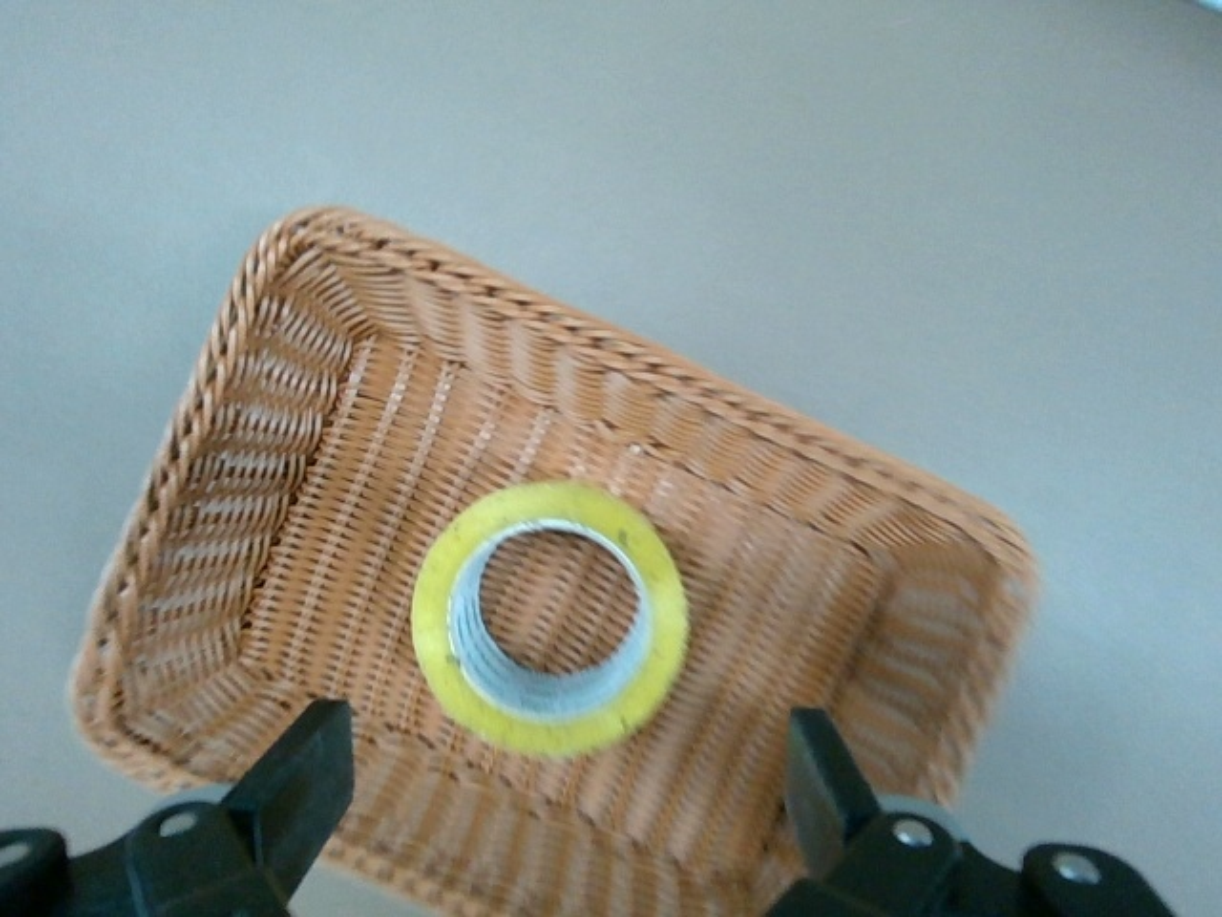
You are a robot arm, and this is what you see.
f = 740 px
Is the width of the tape seen at (520, 707) above 30 centimeters?
No.
